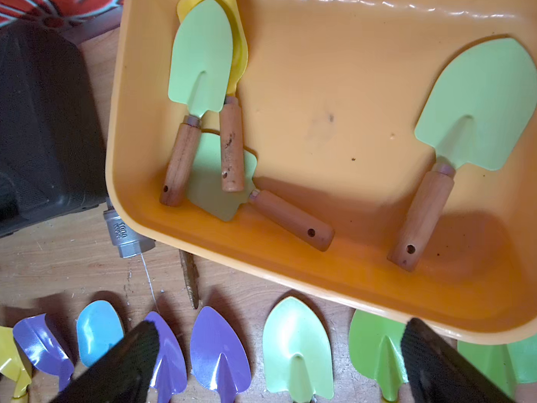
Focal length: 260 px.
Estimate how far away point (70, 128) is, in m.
0.282
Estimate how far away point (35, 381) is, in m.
0.370
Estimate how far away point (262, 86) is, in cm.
26.2
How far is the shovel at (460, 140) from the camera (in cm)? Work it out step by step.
True span ≈ 19.3 cm
Edges: (392, 261), (516, 41)
Apparent span = √((516 - 392)² + (261 - 41)²) = 253 px
Distance from the camera = focal length × true span / apparent span = 260 × 19.3 / 253 = 19.8 cm
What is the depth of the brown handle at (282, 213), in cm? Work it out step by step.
True span ≈ 8.9 cm
Edges: (250, 195), (331, 241)
Apparent span = √((331 - 250)² + (241 - 195)²) = 93 px
Distance from the camera = focal length × true span / apparent span = 260 × 8.9 / 93 = 24.9 cm
